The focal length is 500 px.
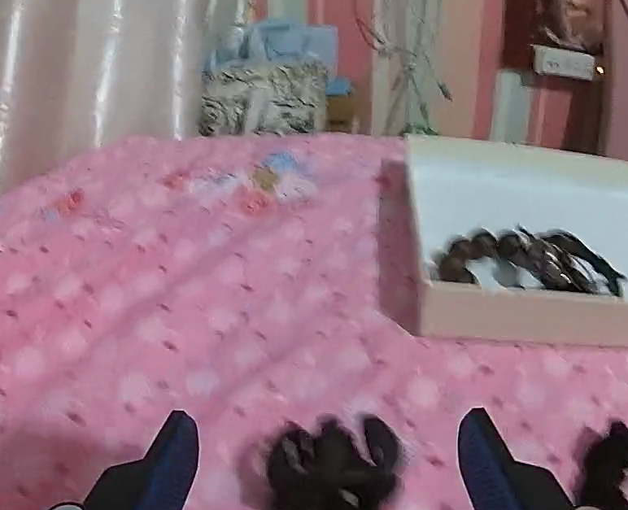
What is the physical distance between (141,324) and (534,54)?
41.78 inches

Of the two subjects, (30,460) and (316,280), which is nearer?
(30,460)

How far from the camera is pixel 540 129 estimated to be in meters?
1.085

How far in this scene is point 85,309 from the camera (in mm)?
251

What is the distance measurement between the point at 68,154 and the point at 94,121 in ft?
0.200

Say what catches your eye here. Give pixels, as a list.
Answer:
- black hair tie (333, 493)
- dark bead bracelet (497, 253)

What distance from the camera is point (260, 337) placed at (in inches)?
9.69

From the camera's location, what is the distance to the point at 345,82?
96.4 cm

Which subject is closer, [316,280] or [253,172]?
[316,280]

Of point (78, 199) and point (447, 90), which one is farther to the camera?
point (447, 90)

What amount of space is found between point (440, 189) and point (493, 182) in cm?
5.7

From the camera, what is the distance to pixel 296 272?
30.0 cm

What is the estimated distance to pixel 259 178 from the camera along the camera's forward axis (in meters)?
0.388

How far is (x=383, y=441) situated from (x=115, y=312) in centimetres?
16.2

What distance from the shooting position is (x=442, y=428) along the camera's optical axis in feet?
0.640

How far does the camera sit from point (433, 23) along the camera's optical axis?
1.002 meters

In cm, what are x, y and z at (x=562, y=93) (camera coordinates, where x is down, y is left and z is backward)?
(-38.9, -57.4, -103.3)

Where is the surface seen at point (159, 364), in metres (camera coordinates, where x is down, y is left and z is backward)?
(0.050, 0.073, -0.224)
